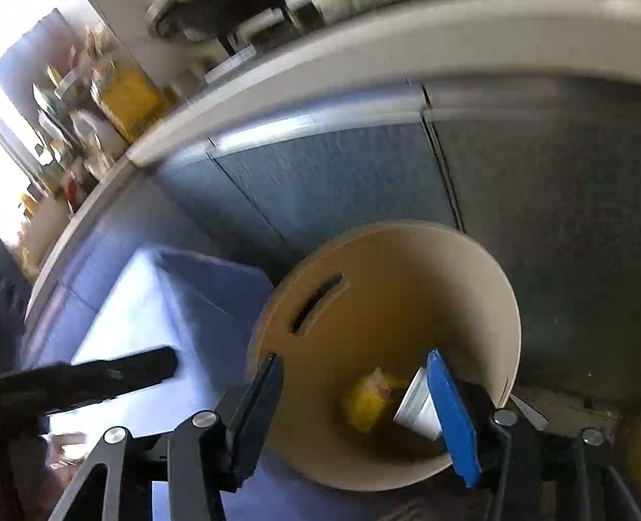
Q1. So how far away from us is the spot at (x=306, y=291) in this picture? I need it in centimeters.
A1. 29.5 cm.

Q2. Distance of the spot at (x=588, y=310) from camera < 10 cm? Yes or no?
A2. No.

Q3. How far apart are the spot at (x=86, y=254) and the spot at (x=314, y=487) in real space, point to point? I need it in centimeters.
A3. 77.8 cm.

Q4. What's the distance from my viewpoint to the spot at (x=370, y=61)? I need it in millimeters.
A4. 190 mm.

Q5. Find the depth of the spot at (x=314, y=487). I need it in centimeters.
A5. 16.4 cm.

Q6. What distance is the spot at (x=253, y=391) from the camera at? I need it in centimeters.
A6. 9.3 cm.

